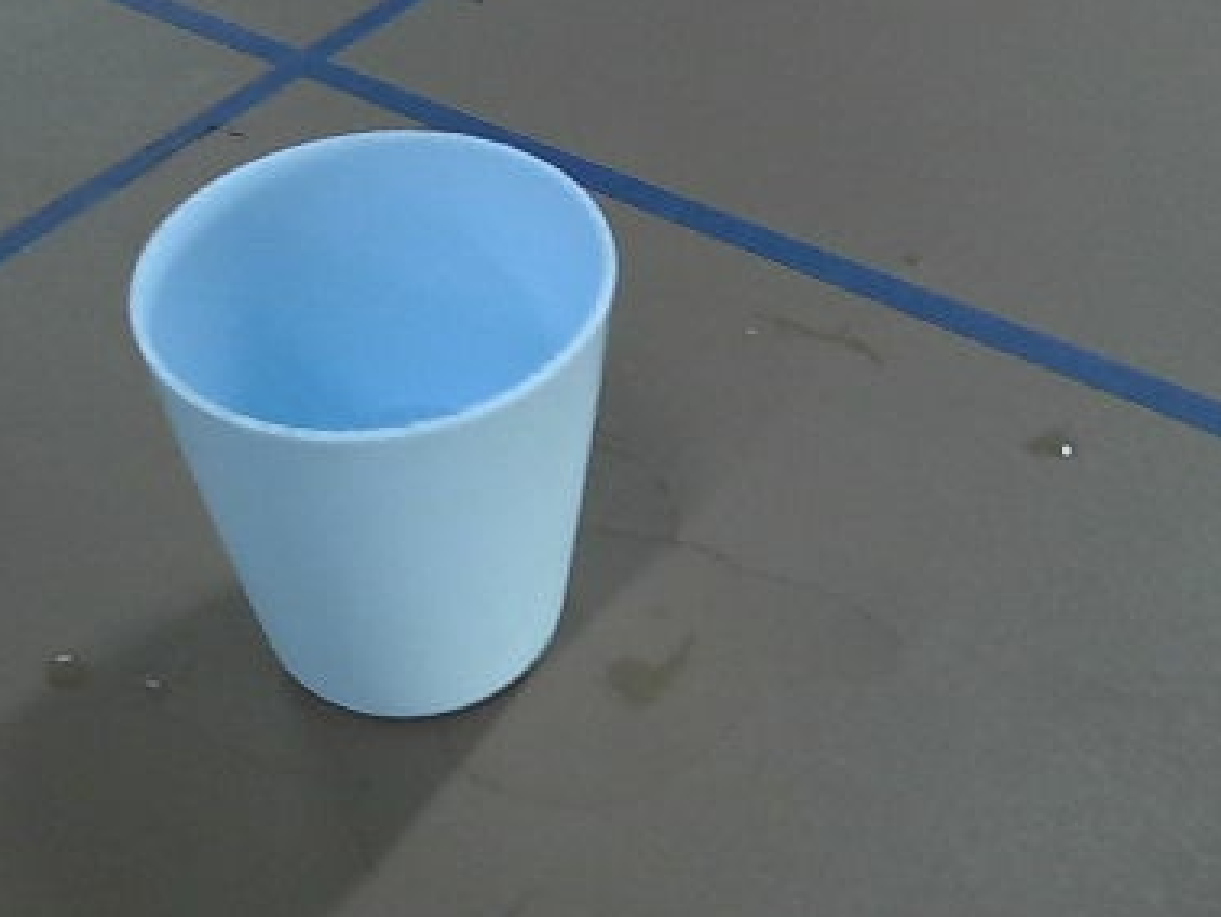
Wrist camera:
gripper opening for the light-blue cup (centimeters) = 7.0
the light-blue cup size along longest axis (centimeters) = 10.0
